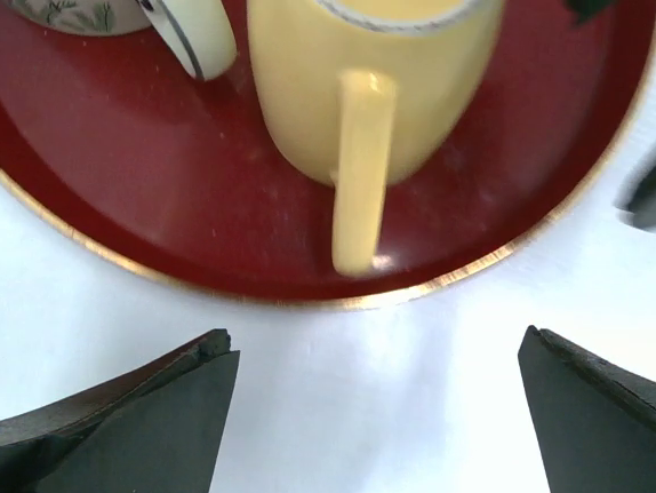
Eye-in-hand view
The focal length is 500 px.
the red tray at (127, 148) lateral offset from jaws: Left: 4.1 in.
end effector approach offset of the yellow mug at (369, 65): 1.4 in.
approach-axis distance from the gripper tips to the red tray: 3.4 in.
